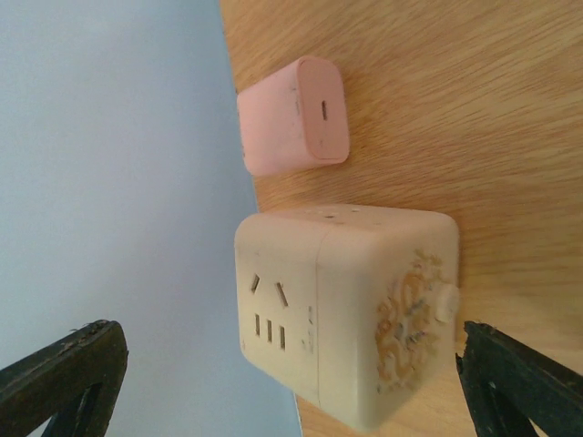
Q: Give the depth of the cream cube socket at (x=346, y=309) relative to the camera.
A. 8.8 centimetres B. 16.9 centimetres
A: A. 8.8 centimetres
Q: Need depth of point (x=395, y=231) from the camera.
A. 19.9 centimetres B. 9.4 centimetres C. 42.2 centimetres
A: B. 9.4 centimetres
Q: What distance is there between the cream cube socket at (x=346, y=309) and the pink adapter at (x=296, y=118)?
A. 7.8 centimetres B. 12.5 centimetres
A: A. 7.8 centimetres
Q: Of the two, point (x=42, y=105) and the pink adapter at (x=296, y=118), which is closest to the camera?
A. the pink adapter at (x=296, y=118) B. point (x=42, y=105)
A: A. the pink adapter at (x=296, y=118)
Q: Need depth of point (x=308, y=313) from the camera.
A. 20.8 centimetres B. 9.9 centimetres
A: B. 9.9 centimetres
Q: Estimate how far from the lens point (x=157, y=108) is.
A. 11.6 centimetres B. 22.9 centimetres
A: B. 22.9 centimetres
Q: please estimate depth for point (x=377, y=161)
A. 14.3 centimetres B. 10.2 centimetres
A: A. 14.3 centimetres
